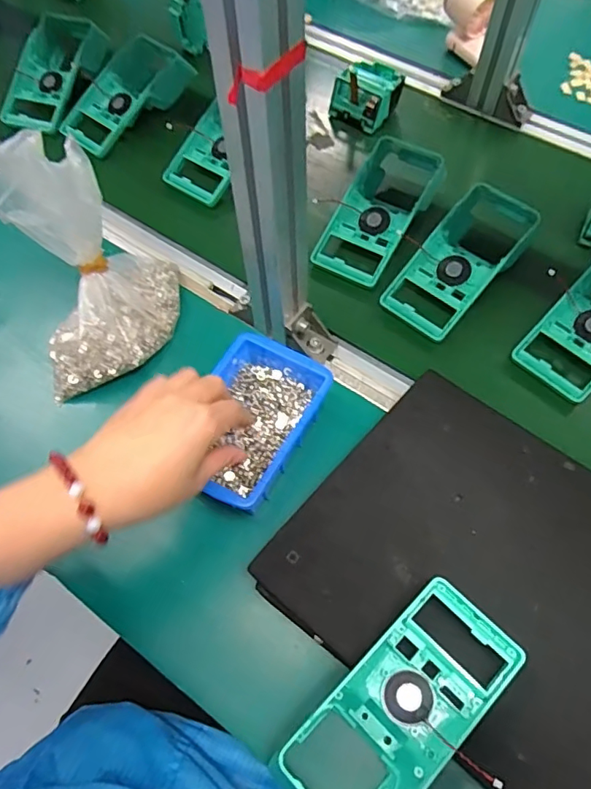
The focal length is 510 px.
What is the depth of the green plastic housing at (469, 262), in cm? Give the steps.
Endpoints: (515, 198), (405, 324)
Physical span: about 17.9 cm
Span in pixels = sqrt((515 - 405)^2 + (324 - 198)^2) = 167 px
Distance = focal length * physical span / span in pixels = 510 * 17.9 / 167 = 54.7 cm
